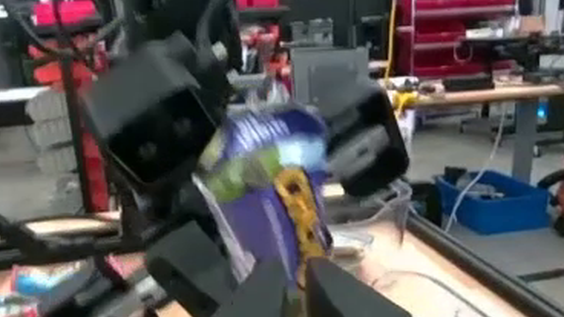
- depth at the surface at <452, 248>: 598 millimeters.
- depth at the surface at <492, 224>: 2604 millimeters.
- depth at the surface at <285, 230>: 122 millimeters.
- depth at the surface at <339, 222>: 581 millimeters.
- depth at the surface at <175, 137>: 211 millimeters.
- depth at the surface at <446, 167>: 3079 millimeters.
